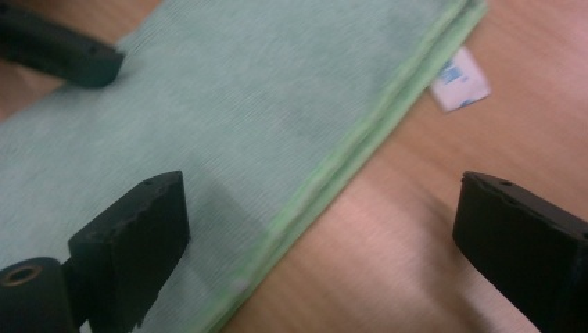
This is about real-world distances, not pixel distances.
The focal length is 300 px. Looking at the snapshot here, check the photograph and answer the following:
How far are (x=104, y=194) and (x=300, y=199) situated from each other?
74 mm

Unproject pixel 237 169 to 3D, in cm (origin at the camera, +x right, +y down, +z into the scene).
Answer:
(-2.1, 0.1, 11.5)

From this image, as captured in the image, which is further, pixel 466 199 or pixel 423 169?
pixel 423 169

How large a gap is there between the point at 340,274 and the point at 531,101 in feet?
0.335

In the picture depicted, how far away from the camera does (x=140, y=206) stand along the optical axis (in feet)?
0.225

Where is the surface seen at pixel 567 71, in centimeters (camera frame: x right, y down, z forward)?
(11.3, -3.9, 12.3)

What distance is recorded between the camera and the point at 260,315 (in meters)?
0.096

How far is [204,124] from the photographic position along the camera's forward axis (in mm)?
123

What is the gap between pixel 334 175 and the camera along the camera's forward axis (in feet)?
0.369

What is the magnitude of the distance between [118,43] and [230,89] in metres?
0.062

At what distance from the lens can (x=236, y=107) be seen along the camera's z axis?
0.124 m

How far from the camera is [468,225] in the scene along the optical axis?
8.0 cm

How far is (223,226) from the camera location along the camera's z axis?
4.24 inches

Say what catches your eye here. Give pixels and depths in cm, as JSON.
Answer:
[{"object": "white label", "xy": [459, 78], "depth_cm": 12.5}]

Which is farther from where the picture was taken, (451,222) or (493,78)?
(493,78)

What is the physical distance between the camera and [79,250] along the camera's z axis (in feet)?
0.186

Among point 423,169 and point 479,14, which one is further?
point 479,14

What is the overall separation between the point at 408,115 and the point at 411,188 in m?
0.031
